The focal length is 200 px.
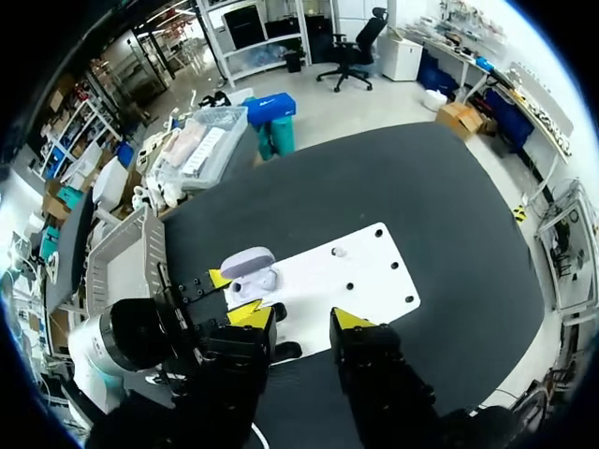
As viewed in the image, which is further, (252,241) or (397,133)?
(397,133)

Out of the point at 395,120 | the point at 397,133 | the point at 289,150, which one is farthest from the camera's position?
the point at 395,120

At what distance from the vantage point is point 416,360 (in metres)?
0.237

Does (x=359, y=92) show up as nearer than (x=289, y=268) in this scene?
No

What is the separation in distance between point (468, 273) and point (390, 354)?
13.66 inches

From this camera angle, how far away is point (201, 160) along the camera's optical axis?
0.618 metres

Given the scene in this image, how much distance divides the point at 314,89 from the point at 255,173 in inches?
82.16

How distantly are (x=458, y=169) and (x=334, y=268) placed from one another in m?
0.395

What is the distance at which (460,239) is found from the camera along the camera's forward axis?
298 millimetres

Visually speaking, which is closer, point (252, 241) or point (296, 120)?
point (252, 241)

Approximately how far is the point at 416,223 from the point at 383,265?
11.0 centimetres

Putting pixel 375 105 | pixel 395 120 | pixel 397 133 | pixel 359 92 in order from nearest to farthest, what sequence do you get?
pixel 397 133 → pixel 395 120 → pixel 375 105 → pixel 359 92

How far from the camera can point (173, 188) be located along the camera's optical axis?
68.0 cm

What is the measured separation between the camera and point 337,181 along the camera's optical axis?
0.376 meters

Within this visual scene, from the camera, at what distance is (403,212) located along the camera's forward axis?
13.16 inches

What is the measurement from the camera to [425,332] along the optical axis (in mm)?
253

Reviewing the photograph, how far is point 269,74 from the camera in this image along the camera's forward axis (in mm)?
2156

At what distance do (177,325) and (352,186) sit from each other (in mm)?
359

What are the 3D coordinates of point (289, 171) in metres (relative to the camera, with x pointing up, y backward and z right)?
(0.133, -0.400, -0.029)

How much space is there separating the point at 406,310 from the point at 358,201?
21.0 centimetres

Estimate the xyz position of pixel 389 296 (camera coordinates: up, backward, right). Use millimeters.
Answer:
(-96, -278, 135)

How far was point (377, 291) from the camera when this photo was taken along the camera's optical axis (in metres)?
0.283

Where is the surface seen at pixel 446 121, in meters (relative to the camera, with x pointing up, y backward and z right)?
(1.104, -1.295, 1.386)
